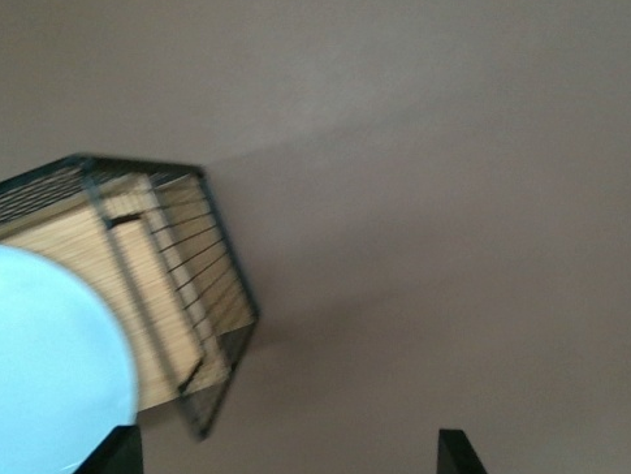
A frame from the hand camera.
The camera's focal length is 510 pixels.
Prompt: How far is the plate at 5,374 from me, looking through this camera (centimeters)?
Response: 34.5 centimeters

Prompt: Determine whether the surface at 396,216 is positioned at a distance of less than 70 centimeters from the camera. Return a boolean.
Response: True

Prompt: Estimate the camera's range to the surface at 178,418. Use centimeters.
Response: 52.0 centimeters

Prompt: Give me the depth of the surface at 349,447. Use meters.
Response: 0.521 meters

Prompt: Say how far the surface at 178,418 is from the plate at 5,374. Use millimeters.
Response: 211 millimeters

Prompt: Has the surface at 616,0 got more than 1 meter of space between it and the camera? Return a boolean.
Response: False

